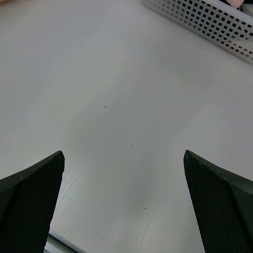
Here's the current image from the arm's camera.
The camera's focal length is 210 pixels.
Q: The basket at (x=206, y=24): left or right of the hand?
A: right
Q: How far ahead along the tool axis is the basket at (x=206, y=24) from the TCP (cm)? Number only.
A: 30.6
